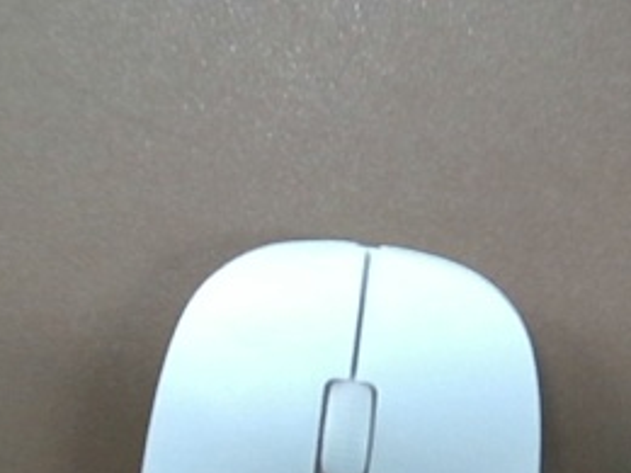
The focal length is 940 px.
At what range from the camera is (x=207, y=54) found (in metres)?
0.153

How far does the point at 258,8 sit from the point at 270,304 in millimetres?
48

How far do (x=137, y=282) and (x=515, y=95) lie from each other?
0.222 feet

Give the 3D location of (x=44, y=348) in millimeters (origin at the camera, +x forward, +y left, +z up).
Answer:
(156, 45, -19)

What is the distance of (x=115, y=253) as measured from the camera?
155 millimetres

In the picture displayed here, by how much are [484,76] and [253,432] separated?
0.217ft

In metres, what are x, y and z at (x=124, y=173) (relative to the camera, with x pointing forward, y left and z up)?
(0.155, 0.031, 0.010)

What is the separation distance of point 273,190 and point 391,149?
0.020 meters

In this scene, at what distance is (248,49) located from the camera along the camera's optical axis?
153 mm

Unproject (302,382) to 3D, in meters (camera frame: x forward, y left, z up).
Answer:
(0.135, 0.002, -0.021)

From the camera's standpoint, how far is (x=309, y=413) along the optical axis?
134mm

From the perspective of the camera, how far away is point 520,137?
150mm

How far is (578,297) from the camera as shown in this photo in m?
0.150

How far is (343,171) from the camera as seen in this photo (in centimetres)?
15.2

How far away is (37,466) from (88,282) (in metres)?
0.032

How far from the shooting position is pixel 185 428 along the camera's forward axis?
0.442 ft

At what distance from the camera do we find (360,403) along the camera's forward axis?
0.440ft

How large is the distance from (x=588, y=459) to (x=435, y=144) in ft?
0.187
